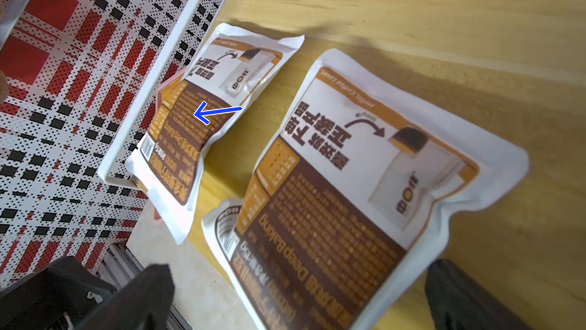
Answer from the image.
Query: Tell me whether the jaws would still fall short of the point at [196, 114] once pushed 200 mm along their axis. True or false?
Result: False
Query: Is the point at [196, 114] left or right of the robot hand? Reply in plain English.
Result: I'm going with left.
